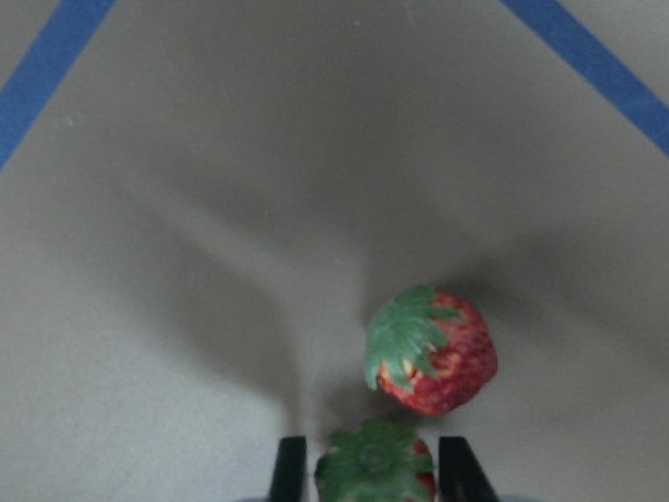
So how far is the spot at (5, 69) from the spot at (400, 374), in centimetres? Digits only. 12.0
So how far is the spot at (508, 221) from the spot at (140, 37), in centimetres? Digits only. 10.7
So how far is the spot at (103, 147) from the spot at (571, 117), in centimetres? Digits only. 12.4
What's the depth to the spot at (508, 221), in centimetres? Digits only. 16.0
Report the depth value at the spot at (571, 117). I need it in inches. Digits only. 6.2
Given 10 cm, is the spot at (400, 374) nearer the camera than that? no
